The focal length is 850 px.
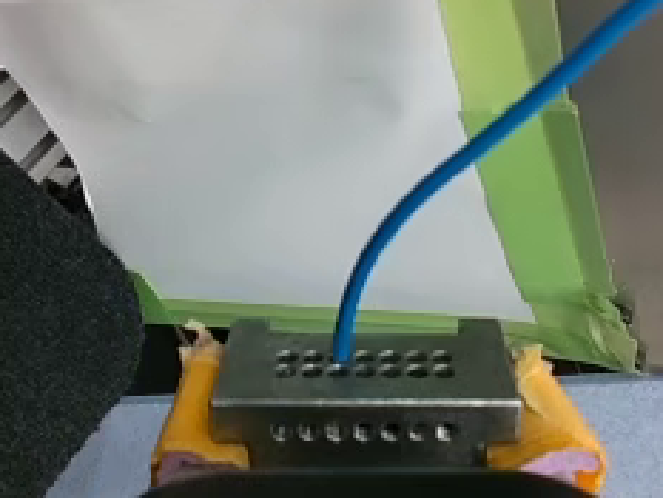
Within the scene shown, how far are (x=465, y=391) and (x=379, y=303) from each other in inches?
12.32

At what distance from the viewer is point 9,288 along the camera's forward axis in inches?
18.47

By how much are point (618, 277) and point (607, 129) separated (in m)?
0.078

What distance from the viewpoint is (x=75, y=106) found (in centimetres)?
45.0

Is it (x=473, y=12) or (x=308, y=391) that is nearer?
(x=308, y=391)

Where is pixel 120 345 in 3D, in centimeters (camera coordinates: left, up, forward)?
(12.3, -5.7, 50.4)

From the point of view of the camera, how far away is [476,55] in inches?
11.86

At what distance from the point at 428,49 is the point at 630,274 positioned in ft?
0.421

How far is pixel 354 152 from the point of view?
362 millimetres

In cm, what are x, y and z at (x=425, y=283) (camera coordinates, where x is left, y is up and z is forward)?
(-4.5, -1.6, 40.8)

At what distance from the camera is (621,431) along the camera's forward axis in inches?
16.29

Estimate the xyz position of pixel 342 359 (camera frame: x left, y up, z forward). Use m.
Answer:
(-0.002, -0.017, 0.129)

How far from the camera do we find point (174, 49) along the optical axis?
1.233ft

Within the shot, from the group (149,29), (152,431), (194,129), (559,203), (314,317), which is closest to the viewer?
(559,203)

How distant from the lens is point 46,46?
0.423 meters

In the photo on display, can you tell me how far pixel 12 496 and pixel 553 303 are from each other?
0.984 feet

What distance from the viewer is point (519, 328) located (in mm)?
407

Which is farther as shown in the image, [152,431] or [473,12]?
[152,431]

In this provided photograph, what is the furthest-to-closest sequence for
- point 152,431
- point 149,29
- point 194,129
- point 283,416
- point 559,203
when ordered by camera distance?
point 152,431
point 194,129
point 149,29
point 559,203
point 283,416

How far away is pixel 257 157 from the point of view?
398 millimetres

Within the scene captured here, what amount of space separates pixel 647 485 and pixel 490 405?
0.358 meters

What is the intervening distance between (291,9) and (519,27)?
0.089 meters

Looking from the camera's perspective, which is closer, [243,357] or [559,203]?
[243,357]
